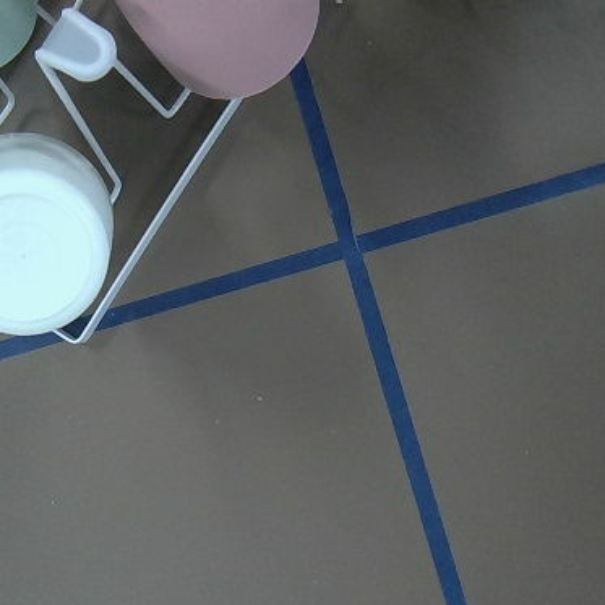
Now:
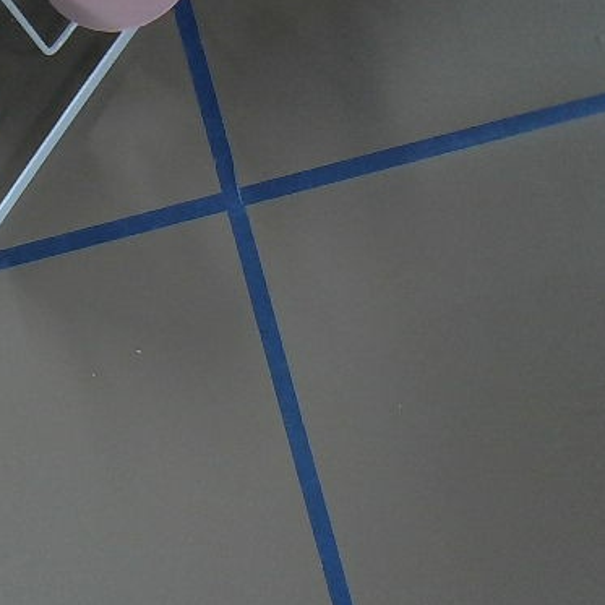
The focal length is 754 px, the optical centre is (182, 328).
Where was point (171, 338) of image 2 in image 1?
[291, 385]
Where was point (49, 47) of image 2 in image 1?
[167, 110]
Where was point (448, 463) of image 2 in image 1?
[578, 508]
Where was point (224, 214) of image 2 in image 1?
[341, 263]
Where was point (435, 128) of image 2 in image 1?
[558, 168]
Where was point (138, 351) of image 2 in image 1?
[260, 398]
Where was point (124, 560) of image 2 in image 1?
[250, 599]
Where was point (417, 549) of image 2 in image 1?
[547, 594]
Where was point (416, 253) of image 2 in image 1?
[540, 296]
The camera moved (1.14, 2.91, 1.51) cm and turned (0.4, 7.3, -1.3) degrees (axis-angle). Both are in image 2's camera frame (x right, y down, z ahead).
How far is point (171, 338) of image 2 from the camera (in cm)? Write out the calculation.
Match in image 1: (291, 385)
Lens distortion: small
Without the rotation = (291, 385) rotated by (-0.4, -7.3, 1.3) degrees = (193, 391)
Parallax in y = 391 − 338 = 53 px
Pixels from centre = 391 − 328 = 63 px
Depth = (focal length × move down − pixels from centre × move ahead) / parallax = (754 × 2.91 − 63 × 1.51) / 53 = (2194.14 − 95.13) / 53 = 2099.01 / 53 = 39.6 cm
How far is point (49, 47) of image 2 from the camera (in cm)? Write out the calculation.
Match in image 1: (167, 110)
Lens distortion: small
Without the rotation = (167, 110) rotated by (-0.4, -7.3, 1.3) degrees = (75, 112)
Parallax in y = 112 − 47 = 65 px
Pixels from centre = 112 − 328 = -216 px
Depth = (focal length × move down − pixels from centre × move ahead) / parallax = (754 × 2.91 − (-216) × 1.51) / 65 = (2194.14 − (-326.16)) / 65 = 2520.3 / 65 = 38.8 cm
